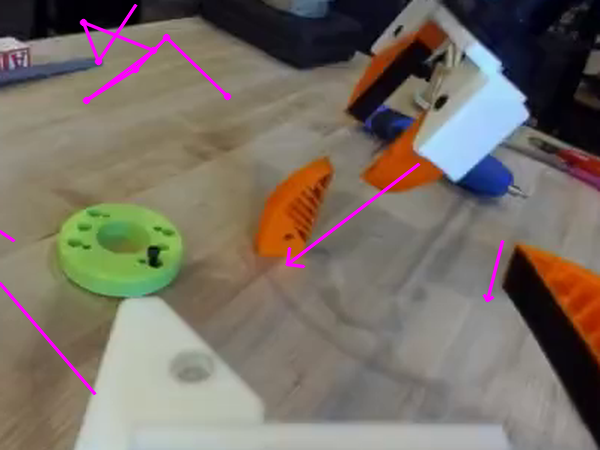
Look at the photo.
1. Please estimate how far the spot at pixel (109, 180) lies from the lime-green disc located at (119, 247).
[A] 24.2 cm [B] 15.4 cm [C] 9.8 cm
C
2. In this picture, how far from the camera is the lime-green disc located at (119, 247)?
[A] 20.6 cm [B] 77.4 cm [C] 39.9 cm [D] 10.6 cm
C
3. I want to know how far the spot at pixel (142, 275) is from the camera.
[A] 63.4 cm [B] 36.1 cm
B
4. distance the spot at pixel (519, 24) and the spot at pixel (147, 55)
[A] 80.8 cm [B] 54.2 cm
B
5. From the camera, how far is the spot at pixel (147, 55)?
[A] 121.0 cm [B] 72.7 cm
B
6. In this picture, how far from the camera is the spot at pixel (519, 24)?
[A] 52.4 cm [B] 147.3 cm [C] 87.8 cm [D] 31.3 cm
D
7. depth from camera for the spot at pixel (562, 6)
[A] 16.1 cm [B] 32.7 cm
B
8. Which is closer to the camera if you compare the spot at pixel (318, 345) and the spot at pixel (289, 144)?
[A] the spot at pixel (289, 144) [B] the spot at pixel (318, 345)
B
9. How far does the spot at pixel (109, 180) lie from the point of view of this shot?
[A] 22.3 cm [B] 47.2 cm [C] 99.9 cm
B
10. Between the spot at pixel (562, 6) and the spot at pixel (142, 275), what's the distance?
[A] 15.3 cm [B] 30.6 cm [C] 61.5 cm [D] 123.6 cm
B
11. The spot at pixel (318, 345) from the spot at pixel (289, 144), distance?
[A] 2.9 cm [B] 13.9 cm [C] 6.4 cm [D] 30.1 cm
D
